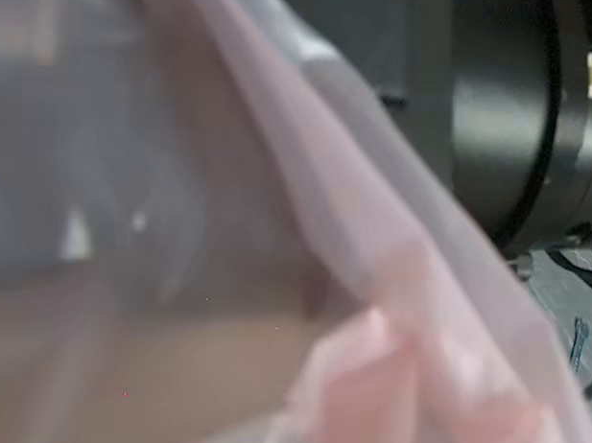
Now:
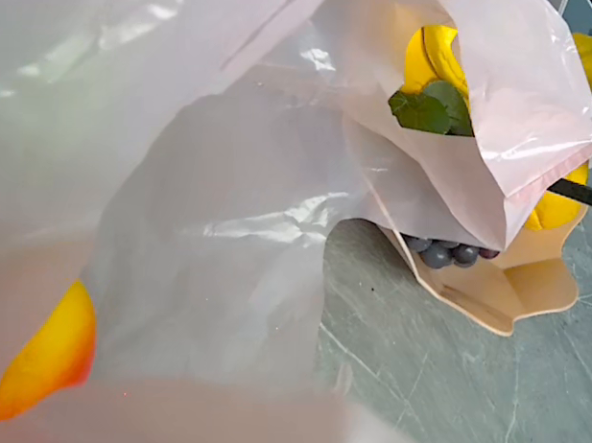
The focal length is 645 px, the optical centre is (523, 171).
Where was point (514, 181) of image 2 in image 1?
moved
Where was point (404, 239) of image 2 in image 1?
hidden
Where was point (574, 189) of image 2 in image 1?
hidden
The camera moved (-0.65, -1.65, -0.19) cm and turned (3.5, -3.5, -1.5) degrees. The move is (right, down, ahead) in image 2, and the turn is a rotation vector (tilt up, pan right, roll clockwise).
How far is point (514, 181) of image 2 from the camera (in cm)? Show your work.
In image 1: it moved, so can't triangulate
Estimated depth ≈ 28.2 cm
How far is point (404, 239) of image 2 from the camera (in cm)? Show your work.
In image 1: hidden, so can't triangulate
Estimated depth ≈ 38.8 cm
